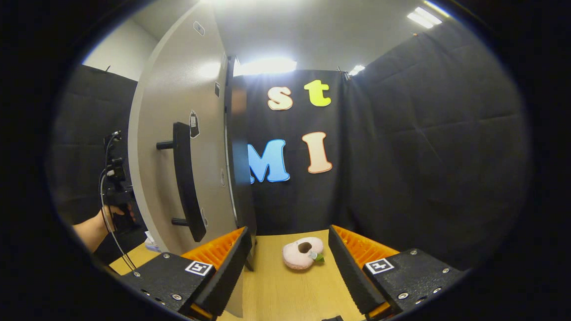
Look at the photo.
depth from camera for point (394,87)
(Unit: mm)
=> About 588 mm.
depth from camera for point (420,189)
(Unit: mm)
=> About 463 mm.
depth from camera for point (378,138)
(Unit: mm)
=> About 711 mm.
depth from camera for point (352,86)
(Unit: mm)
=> About 896 mm.
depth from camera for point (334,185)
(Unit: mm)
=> About 905 mm.
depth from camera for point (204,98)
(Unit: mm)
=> About 257 mm.
